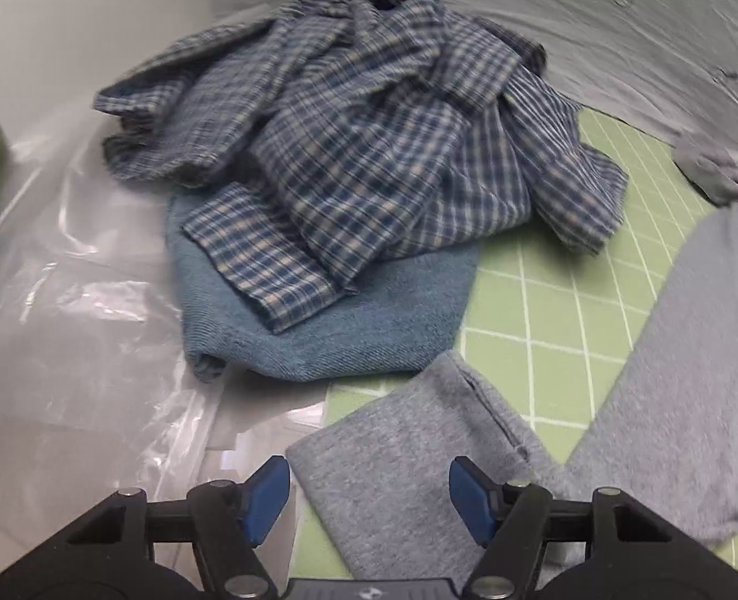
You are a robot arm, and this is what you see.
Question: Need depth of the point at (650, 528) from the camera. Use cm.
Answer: 6.6 centimeters

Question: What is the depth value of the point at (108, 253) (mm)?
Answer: 231 millimeters

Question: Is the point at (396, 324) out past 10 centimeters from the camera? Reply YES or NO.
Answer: YES

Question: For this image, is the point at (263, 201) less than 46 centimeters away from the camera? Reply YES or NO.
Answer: YES

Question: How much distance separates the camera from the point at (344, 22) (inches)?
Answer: 11.2 inches

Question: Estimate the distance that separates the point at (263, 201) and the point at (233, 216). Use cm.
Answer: 2.2 centimeters

